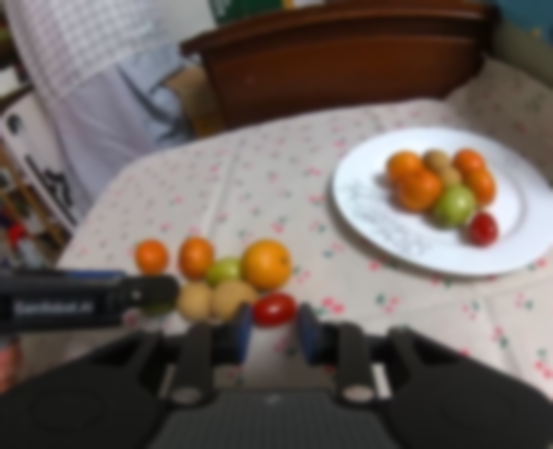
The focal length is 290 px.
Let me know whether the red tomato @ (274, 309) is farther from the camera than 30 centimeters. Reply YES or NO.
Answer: NO.
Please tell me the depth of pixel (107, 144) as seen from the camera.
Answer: Somewhere near 58.8 centimeters.
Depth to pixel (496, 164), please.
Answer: It's 22.2 centimeters away.
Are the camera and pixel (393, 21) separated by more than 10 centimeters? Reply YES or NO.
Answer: YES.
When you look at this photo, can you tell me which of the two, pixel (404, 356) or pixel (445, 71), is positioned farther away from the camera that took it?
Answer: Pixel (445, 71) is further away.
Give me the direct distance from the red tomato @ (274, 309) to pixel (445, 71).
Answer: Best guess: 41.3 centimeters.
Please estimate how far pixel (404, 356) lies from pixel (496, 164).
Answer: Approximately 25.5 centimeters.
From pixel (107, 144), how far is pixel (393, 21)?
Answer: It's about 62.7 centimeters.
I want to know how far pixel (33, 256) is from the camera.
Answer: 90.2 centimeters or so.
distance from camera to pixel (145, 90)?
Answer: I'd say 54.9 centimeters.
